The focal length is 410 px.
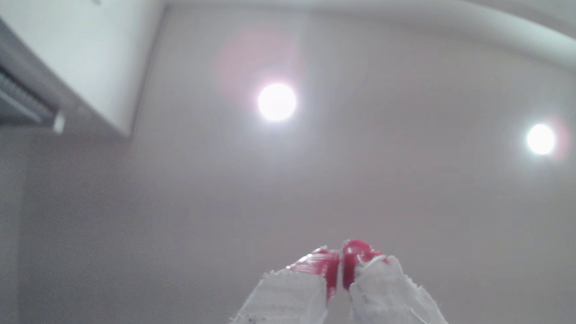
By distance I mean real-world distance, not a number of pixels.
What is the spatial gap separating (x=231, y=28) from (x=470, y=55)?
593mm

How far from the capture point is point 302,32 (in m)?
0.919

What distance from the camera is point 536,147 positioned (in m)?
0.871

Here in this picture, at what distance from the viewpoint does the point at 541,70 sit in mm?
906

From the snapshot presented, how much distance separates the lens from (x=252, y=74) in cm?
90.0

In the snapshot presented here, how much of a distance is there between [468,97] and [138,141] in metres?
0.782

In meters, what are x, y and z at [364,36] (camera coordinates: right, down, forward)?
(0.177, -0.298, 0.917)

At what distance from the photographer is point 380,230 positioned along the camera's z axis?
2.763 feet

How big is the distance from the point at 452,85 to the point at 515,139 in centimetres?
21.3

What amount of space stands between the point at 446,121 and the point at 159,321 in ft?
2.626

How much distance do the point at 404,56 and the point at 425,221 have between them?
0.388m

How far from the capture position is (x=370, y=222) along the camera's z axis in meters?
0.845

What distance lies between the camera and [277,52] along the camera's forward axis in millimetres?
910

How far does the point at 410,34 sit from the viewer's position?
0.919 m

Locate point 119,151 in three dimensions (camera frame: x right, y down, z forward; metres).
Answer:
(-0.391, -0.026, 0.872)

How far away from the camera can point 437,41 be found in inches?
36.07

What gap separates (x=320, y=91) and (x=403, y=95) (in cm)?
18.9

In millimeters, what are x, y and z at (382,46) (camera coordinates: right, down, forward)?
(221, -276, 913)
